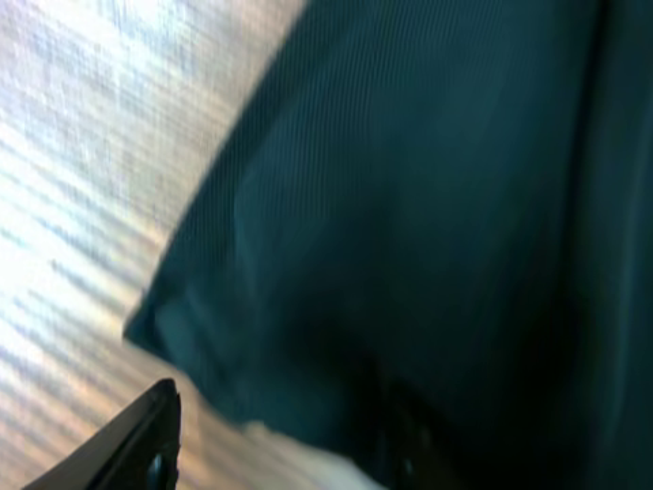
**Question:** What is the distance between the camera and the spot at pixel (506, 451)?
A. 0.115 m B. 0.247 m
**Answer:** A

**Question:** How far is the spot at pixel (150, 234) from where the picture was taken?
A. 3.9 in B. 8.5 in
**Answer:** A

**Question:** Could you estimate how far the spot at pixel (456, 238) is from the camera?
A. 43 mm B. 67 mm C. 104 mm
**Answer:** C

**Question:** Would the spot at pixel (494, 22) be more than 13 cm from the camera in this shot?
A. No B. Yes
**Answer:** A

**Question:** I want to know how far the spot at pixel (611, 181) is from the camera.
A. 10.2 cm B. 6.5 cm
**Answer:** A

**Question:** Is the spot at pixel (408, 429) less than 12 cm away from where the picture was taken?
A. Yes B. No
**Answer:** A

